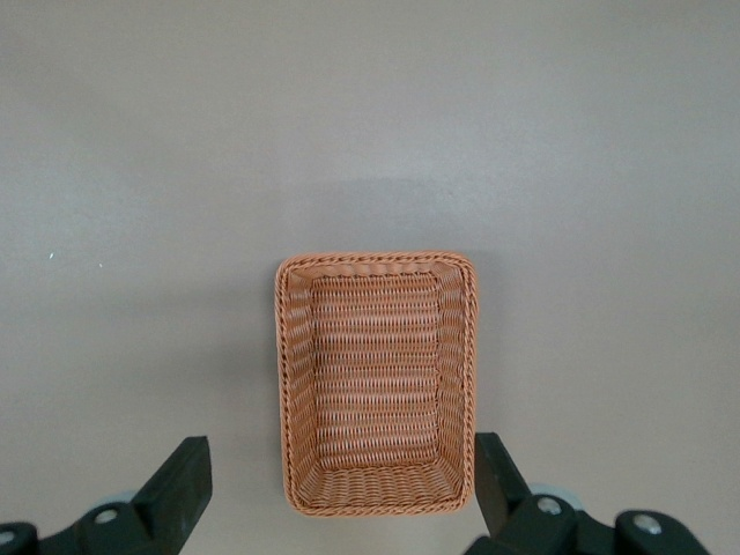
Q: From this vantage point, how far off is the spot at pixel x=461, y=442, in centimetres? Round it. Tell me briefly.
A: Roughly 57 centimeters.
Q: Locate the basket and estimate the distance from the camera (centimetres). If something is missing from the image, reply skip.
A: x=376, y=383, 61 centimeters
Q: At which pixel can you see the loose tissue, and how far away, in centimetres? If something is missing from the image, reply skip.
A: skip
